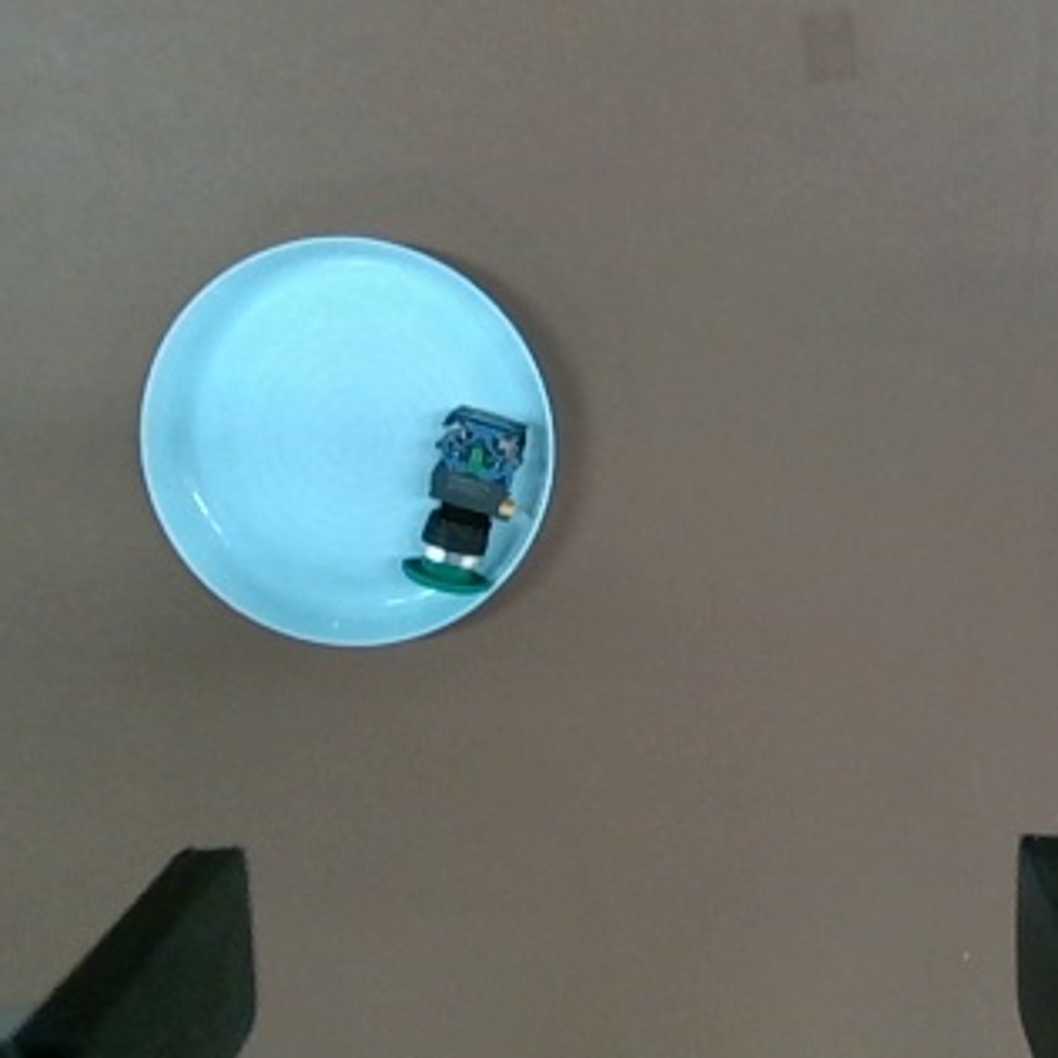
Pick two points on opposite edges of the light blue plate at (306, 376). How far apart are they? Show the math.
Physical span ≈ 18.4 cm
Opposite edges: (348, 239), (348, 644)
Apparent span = 644 - 239 = 405 px
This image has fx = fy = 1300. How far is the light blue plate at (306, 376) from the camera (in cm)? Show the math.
Depth = focal length · physical span / apparent span = 1300 · 18.4 / 405 = 59.1 cm
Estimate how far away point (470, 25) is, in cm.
57.2
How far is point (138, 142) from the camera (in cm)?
58.1
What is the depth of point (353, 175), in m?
0.58
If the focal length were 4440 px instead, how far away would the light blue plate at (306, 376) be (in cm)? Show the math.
Depth = focal length · physical span / apparent span = 4440 · 18.4 / 405 = 201.7 cm
